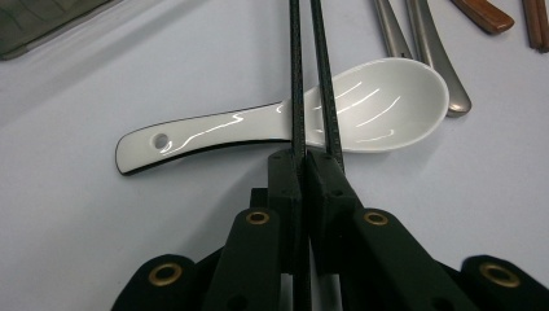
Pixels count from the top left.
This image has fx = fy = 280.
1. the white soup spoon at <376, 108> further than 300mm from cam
nope
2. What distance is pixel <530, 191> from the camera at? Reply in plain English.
125mm.
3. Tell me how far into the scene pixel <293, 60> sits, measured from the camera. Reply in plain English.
124mm.
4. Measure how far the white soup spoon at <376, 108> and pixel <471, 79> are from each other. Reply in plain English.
Approximately 71mm.
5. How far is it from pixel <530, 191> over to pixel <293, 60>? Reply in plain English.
Just about 121mm.
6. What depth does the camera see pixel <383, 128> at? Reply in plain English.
Roughly 119mm.
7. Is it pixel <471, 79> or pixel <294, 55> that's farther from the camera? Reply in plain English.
Pixel <471, 79> is deeper.
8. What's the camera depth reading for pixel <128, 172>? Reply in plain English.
Looks like 109mm.
